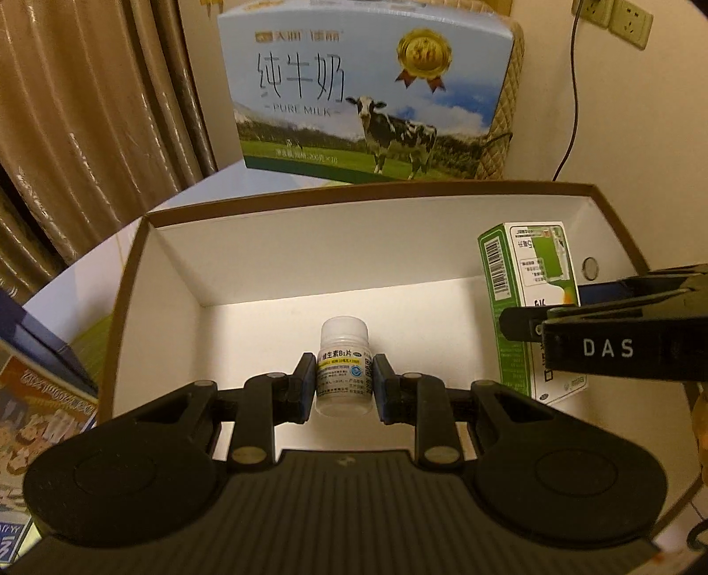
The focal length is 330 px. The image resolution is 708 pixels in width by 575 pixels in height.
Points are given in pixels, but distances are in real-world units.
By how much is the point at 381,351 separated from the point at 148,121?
1134 mm

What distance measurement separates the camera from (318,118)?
0.310 meters

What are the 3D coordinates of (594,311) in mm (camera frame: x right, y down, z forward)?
(97, 12, 102)

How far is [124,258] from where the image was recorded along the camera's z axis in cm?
31.2

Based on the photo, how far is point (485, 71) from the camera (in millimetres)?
221

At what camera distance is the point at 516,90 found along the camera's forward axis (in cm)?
58.7

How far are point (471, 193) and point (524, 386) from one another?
12.9cm

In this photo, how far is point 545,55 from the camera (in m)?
0.492

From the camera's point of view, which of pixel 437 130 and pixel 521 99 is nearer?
pixel 437 130

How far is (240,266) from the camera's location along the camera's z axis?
240mm

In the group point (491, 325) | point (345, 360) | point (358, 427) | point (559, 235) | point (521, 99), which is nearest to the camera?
point (345, 360)

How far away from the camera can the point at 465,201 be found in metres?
0.211

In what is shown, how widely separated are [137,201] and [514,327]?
4.751 feet

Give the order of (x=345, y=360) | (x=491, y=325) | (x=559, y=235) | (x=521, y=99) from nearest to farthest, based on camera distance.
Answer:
(x=345, y=360) → (x=559, y=235) → (x=491, y=325) → (x=521, y=99)

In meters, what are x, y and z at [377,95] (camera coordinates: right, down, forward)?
(0.029, -0.173, 0.273)

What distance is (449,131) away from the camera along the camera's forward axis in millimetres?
282

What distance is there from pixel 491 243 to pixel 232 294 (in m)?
0.207

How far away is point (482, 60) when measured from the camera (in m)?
0.214

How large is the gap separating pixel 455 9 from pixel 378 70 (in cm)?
11.5

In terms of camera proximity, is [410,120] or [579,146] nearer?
[410,120]

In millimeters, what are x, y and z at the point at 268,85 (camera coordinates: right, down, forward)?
(-79, -200, 288)

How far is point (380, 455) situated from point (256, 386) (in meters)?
0.048

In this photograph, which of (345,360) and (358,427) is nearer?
(345,360)
